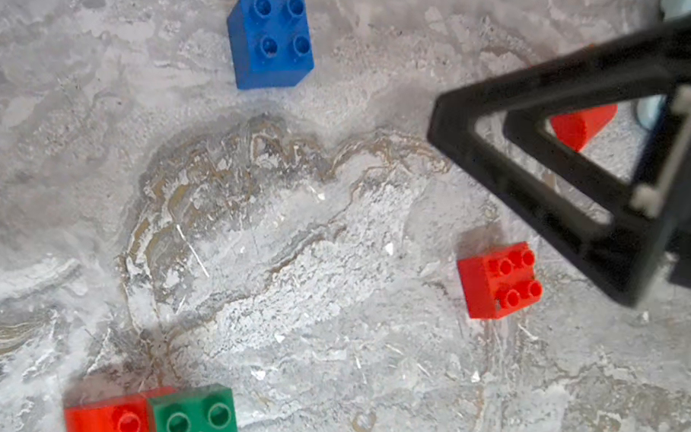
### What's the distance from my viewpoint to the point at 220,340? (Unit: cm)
22.5

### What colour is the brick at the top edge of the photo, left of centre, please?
Blue

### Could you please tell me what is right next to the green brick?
A red brick is right next to the green brick.

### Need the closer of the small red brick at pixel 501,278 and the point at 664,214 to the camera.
point at 664,214

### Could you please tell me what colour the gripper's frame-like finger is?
Black

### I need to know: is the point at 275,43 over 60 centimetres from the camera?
no

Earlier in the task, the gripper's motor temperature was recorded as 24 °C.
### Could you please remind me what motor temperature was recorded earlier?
24 °C

